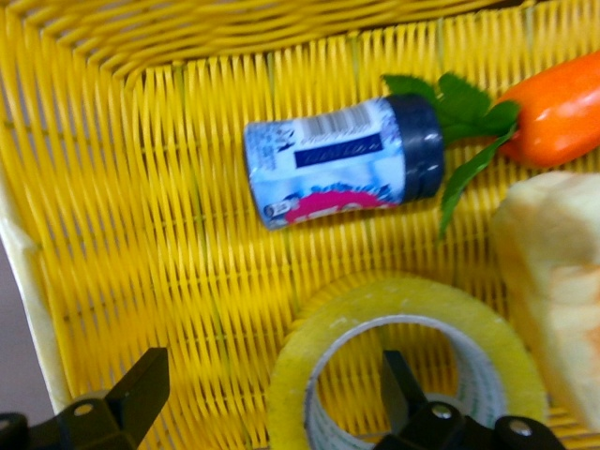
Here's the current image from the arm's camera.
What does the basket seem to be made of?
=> Woven wicker or plastic strands
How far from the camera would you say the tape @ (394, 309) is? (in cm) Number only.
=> 14.4
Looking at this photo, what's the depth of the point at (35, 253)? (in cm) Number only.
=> 14.1
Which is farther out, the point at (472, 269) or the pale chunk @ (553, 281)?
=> point at (472, 269)
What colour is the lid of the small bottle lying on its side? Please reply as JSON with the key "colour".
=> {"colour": "dark blue"}
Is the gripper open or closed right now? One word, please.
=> Open
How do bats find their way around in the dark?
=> Most bats use echolocation, making high-pitched calls and listening for the echoes.
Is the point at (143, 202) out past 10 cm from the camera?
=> Yes.
